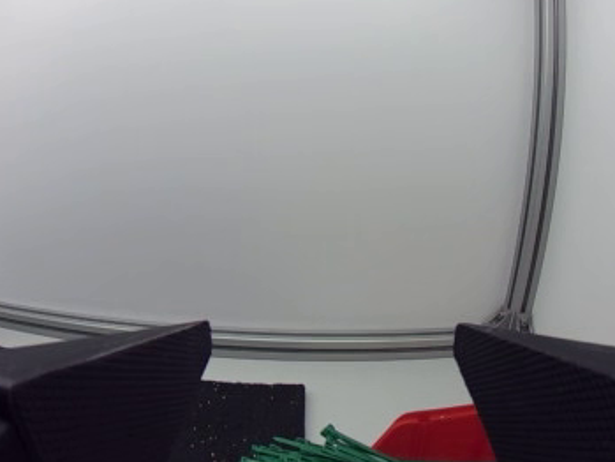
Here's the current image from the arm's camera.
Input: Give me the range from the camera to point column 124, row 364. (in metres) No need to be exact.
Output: 0.07 metres
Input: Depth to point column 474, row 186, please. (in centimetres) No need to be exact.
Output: 60 centimetres
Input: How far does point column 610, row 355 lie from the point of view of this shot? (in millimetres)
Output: 56 millimetres
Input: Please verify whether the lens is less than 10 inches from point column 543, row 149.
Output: nope
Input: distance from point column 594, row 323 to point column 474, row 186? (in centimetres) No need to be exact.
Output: 29 centimetres
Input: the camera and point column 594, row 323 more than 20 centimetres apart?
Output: yep
